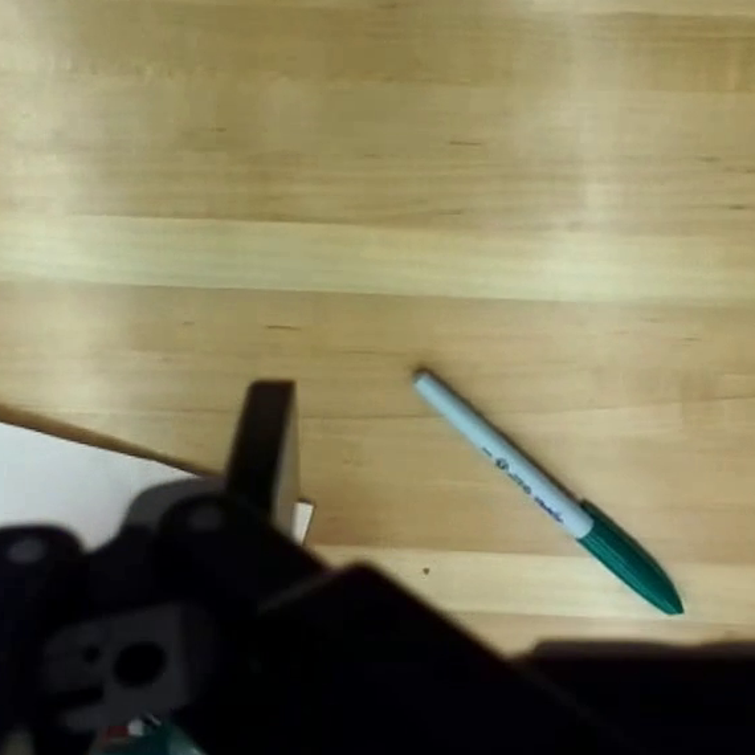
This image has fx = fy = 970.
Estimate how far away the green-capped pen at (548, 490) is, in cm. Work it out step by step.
Actual size ≈ 14.6 cm
Edges: (415, 372), (683, 610)
Apparent size = √((683 − 415)² + (610 − 372)²) = 358 px
Distance = focal length × actual size / apparent size = 970 × 14.6 / 358 = 39.6 cm
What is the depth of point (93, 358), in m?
0.383
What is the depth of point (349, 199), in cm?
36.6
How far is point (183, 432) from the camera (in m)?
0.389
